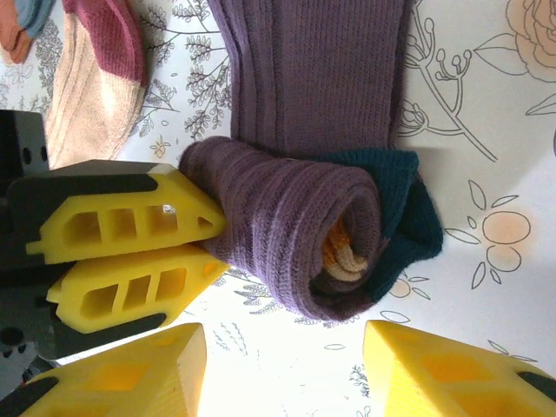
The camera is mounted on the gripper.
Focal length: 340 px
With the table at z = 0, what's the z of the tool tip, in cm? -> 5.6
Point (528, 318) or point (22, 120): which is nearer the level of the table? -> point (528, 318)
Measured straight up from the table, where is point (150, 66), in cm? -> 0.0
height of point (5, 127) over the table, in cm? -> 8.3
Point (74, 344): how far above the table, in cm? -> 8.5
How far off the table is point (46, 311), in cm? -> 9.0
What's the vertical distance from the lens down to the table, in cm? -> 12.6
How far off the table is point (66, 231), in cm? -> 8.4
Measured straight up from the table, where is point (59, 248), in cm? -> 8.6
